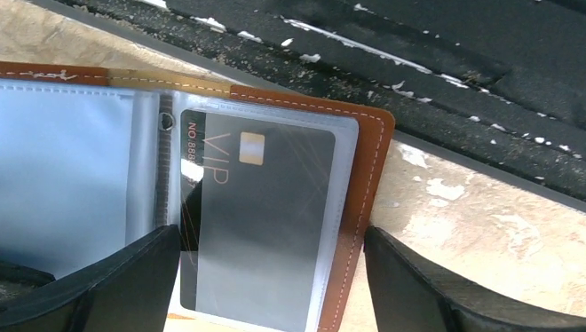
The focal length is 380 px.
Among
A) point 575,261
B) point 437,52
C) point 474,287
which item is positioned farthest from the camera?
point 575,261

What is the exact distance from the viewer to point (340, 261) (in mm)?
146

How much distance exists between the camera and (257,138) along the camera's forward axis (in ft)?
0.409

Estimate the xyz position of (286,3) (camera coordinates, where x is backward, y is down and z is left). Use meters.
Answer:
(-0.119, -0.051, 0.002)

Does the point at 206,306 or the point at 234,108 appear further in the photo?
the point at 206,306

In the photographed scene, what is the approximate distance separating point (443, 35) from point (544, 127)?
0.153 ft

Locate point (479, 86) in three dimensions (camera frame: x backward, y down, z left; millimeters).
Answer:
(-124, -26, -60)

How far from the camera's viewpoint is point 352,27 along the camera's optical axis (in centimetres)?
12.1

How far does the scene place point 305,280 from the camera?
0.466 ft

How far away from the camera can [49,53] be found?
137 mm

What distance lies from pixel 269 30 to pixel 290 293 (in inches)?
3.72

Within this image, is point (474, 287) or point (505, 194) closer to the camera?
point (474, 287)

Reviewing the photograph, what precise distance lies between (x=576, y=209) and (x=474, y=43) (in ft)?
0.248

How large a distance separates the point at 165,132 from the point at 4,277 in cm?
6.3

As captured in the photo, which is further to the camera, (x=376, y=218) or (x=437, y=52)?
(x=376, y=218)

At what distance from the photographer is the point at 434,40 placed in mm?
120

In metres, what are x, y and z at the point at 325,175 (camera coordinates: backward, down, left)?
(-0.127, 0.003, -0.011)

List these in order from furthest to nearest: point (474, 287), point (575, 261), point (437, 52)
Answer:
point (575, 261) → point (437, 52) → point (474, 287)

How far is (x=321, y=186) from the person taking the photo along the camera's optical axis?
0.129 meters

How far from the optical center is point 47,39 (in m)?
0.135

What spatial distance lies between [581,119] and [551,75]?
0.061ft

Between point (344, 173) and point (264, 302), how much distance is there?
6.1 cm

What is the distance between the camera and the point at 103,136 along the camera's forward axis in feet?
0.422
